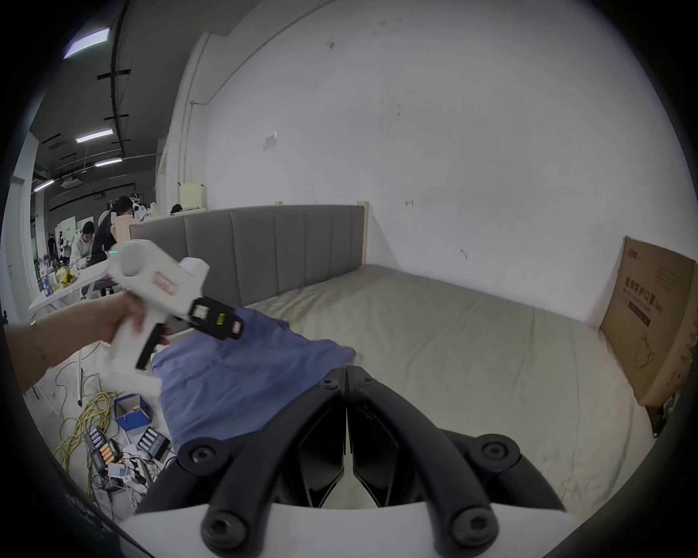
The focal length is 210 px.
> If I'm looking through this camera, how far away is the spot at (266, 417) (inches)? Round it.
It's about 12 inches away.
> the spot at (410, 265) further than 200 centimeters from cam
Nope.
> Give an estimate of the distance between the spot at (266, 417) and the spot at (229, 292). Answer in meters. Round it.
Straight line: 0.47 meters.
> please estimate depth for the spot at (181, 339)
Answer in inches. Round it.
The spot at (181, 339) sits about 18 inches away.
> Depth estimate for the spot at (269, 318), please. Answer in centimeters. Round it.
Close to 60 centimeters.
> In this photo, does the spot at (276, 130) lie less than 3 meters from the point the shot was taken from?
Yep.
